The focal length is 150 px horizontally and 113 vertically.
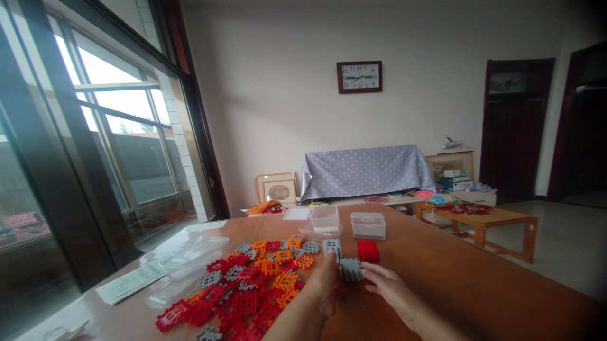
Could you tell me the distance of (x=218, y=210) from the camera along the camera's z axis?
1662 millimetres

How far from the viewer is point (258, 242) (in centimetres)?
62.3

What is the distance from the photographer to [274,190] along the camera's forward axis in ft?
6.086

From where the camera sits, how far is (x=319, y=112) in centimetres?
185.5

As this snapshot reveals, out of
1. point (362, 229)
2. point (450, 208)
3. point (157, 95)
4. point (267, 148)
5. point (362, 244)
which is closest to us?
point (362, 244)

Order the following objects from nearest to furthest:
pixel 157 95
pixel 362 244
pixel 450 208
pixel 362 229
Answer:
1. pixel 362 244
2. pixel 362 229
3. pixel 450 208
4. pixel 157 95

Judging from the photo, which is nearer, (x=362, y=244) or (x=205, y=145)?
(x=362, y=244)

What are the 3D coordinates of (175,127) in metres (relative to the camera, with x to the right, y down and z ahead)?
(-1.253, -0.604, 1.465)

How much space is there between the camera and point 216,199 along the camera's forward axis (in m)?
1.614

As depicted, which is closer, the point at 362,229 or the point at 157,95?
the point at 362,229

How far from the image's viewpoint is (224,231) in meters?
0.786

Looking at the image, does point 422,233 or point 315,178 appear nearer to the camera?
point 422,233

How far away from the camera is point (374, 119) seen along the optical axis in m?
1.946

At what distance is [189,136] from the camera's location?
1450 millimetres

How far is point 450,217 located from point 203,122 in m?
2.575

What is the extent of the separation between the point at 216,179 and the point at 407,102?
253.9 cm

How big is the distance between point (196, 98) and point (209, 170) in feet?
2.978

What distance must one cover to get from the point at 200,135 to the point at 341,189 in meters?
1.595

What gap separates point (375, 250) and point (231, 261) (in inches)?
18.50

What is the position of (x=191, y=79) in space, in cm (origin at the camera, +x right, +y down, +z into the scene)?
(-101.8, -113.7, 136.2)

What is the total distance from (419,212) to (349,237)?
1.293 metres

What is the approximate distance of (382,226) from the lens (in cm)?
56.1

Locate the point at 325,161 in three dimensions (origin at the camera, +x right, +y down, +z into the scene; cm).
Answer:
(21.5, -18.4, 160.9)
